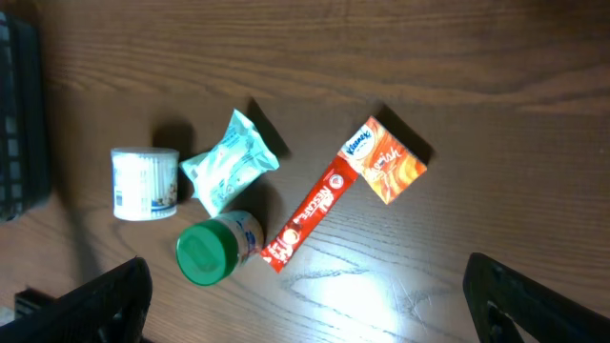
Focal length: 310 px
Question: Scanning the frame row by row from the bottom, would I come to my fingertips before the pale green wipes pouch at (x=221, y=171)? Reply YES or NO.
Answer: YES.

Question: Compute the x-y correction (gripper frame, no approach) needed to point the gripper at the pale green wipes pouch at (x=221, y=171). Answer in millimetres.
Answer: In the gripper frame, pointing the fingers straight at the pale green wipes pouch at (x=221, y=171) calls for a shift of 97 mm to the left and 82 mm down.

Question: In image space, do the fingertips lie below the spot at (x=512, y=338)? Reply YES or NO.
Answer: NO.

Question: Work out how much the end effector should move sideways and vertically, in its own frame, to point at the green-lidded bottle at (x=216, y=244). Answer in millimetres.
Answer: To line the gripper up with the green-lidded bottle at (x=216, y=244) in its own frame, it should move 87 mm to the left and 126 mm down.

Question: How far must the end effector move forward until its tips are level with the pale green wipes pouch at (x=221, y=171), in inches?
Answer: About 10.2 in along the axis.

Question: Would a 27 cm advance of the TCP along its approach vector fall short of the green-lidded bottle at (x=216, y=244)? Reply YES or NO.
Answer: NO

